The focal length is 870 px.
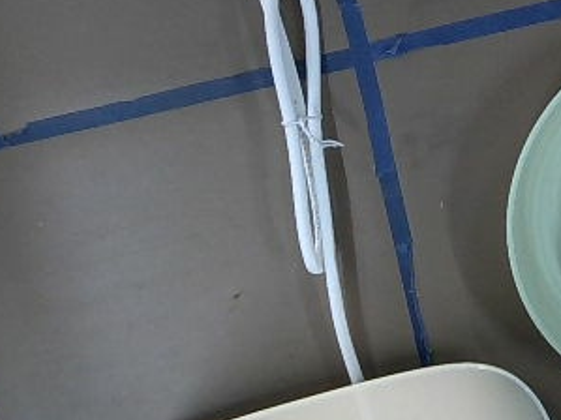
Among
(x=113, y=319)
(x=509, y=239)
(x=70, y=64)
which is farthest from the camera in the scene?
(x=113, y=319)

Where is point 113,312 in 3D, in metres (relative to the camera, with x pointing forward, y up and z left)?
(0.483, -0.054, 0.087)

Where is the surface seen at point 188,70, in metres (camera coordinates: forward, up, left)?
(0.446, 0.071, 0.046)

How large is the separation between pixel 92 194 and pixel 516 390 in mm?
241

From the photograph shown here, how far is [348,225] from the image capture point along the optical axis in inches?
17.98

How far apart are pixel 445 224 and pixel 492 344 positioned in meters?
0.072

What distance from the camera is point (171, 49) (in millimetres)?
445

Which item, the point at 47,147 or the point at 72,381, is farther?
the point at 72,381

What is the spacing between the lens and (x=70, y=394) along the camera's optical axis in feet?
1.631

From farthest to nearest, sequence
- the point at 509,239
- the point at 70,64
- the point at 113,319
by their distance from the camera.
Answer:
the point at 113,319 → the point at 70,64 → the point at 509,239

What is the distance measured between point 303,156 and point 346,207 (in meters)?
0.040

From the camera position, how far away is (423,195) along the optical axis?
44.8 centimetres

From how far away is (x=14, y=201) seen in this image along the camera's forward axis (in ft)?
1.555

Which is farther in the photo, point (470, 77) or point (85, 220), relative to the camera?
point (85, 220)

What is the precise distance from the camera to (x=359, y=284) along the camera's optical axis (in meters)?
0.464

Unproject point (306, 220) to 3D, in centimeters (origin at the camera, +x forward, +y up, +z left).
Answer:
(44.0, -0.5, -1.3)

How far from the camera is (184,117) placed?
0.452 metres

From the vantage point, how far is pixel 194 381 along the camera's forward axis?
48.7 cm

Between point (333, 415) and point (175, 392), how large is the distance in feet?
0.311

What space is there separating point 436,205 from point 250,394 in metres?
0.146

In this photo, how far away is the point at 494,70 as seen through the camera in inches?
16.86

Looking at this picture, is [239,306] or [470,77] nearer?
[470,77]

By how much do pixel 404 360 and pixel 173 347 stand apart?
124 mm
